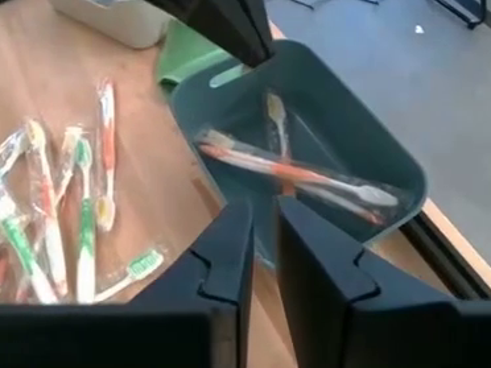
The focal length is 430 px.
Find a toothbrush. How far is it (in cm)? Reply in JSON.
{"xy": [147, 261], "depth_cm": 37.1}
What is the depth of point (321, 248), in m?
0.074
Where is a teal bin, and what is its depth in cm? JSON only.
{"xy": [343, 143], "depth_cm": 39.8}
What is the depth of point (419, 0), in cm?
176.7
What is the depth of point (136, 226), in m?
0.393
